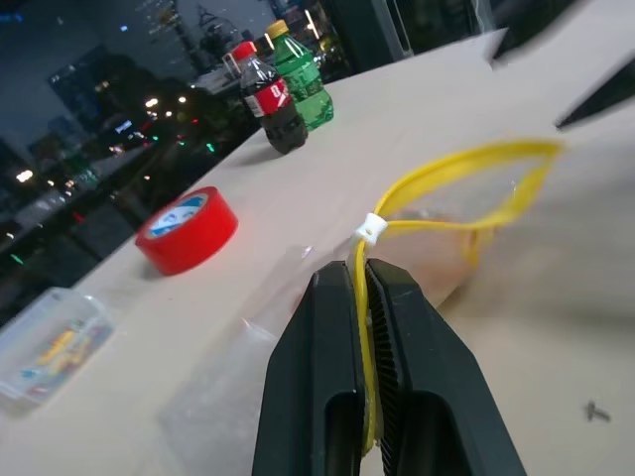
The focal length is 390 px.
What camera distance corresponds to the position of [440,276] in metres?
0.194

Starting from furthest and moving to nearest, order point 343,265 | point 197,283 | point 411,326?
point 197,283
point 343,265
point 411,326

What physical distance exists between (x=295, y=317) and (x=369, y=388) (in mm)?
19

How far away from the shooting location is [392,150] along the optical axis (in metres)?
0.405

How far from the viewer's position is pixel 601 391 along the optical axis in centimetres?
14.7

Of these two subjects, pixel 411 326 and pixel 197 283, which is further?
pixel 197 283

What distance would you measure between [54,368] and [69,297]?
0.087 m

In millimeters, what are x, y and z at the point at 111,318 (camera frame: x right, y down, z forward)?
(-211, 78, 397)

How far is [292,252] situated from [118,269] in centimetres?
29.7

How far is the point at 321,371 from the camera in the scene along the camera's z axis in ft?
0.201

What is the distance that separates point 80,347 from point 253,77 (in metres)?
0.366

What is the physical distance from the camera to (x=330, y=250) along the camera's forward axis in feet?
1.010

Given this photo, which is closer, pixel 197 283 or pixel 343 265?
pixel 343 265

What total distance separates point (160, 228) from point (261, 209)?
11.5 cm

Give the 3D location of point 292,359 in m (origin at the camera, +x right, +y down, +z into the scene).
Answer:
(-0.005, 0.020, 0.067)

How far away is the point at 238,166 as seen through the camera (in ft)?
2.048

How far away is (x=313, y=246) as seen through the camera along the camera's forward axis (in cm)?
32.8

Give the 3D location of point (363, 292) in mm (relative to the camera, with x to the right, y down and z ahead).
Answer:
(10, 11, 87)

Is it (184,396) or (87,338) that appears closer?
(184,396)

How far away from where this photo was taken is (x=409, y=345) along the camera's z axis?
0.215 feet

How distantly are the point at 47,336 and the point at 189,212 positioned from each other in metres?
0.195

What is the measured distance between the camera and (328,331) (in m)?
0.068

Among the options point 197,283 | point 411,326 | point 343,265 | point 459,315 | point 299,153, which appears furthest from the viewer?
point 299,153
